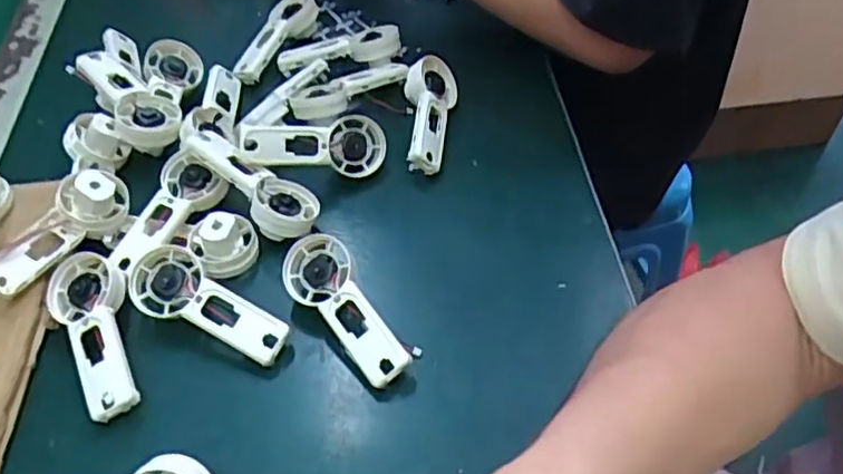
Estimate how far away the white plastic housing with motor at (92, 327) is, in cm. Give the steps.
Edges: (71, 255), (130, 409)
Physical size ≈ 8.9 cm
Size in pixels = √((130 − 71)² + (409 − 255)²) = 165 px
Focal length ≈ 700 px
Depth = focal length × physical size / size in pixels = 700 × 8.9 / 165 = 37.8 cm
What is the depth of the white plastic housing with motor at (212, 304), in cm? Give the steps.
Edges: (133, 265), (286, 341)
Physical size ≈ 9.4 cm
Size in pixels = √((286 − 133)² + (341 − 265)²) = 171 px
Depth = focal length × physical size / size in pixels = 700 × 9.4 / 171 = 38.5 cm
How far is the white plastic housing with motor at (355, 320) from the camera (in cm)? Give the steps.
Edges: (293, 243), (405, 368)
Physical size ≈ 9.3 cm
Size in pixels = √((405 − 293)² + (368 − 243)²) = 168 px
Depth = focal length × physical size / size in pixels = 700 × 9.3 / 168 = 38.8 cm
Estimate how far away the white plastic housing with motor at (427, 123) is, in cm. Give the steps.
Edges: (430, 54), (430, 176)
Physical size ≈ 8.4 cm
Size in pixels = 176 − 54 = 122 px
Depth = focal length × physical size / size in pixels = 700 × 8.4 / 122 = 48.2 cm
